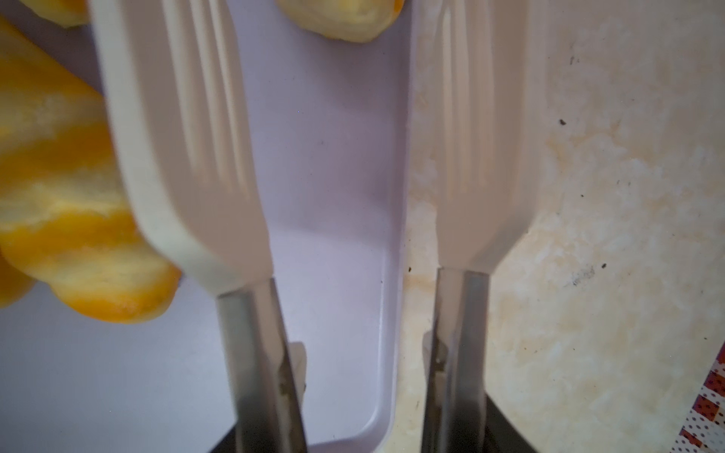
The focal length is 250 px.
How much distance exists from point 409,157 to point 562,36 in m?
0.12

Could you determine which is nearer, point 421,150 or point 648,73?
point 421,150

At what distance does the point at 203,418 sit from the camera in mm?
150

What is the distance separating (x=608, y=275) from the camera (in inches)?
7.84

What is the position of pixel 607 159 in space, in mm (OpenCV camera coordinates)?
(168, -40, 177)

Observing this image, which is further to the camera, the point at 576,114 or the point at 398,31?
the point at 576,114

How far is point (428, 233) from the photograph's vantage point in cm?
15.9

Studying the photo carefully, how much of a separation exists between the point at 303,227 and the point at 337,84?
0.232 ft

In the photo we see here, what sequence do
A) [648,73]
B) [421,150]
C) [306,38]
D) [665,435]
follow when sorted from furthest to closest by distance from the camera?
[665,435]
[648,73]
[421,150]
[306,38]

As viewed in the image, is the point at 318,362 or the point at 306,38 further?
the point at 318,362

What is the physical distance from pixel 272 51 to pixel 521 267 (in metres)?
0.20

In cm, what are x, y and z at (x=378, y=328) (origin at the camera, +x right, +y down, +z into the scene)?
(0.7, 6.4, 16.1)

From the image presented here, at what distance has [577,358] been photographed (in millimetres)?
210

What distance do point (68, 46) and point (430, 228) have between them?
186 millimetres

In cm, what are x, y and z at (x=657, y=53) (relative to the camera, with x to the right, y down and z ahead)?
(19.3, -10.5, 16.9)

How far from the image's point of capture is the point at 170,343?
13.7 centimetres

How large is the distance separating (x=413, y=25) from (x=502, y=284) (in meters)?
0.16

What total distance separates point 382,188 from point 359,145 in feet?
0.08

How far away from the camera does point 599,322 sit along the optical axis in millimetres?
207

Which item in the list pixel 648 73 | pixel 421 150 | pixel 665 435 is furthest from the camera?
pixel 665 435

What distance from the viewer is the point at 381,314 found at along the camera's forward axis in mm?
159

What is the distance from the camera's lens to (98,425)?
13.8cm

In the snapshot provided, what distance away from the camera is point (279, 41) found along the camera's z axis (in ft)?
0.39
